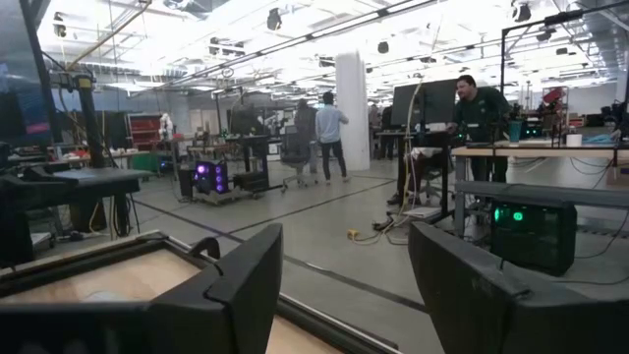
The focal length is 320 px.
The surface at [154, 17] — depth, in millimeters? 5211mm
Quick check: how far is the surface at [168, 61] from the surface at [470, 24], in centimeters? 505.0cm
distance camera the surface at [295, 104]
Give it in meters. 5.692m
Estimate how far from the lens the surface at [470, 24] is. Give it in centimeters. 487.9cm
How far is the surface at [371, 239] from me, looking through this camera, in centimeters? 305.7cm
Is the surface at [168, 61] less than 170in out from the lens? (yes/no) no
